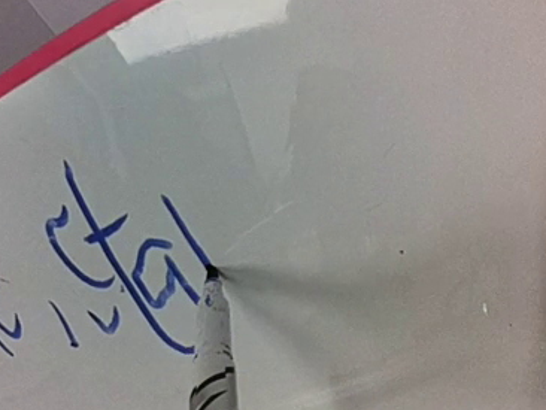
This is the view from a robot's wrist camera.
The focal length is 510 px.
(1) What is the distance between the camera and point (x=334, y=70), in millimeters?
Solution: Estimated at 120 mm.
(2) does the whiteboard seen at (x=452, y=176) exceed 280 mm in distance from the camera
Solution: no
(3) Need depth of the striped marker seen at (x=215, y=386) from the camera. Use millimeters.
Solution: It's roughly 105 mm from the lens.
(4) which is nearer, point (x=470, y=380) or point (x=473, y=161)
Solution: Closer: point (x=473, y=161)
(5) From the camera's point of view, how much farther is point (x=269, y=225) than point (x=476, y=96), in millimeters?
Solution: Around 24 mm deeper.
